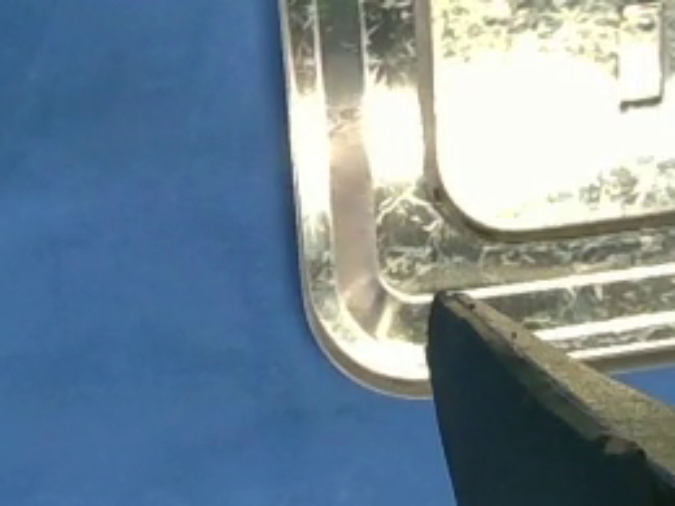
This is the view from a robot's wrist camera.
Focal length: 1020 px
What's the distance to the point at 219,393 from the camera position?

Around 27.4 cm.

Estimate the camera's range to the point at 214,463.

28.2 cm.

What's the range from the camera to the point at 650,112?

Approximately 27.1 cm.

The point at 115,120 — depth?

That's 24.2 cm.

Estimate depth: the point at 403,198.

About 26.5 cm from the camera.

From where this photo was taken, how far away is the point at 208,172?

Roughly 25.1 cm.

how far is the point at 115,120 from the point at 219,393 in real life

About 8.0 cm.

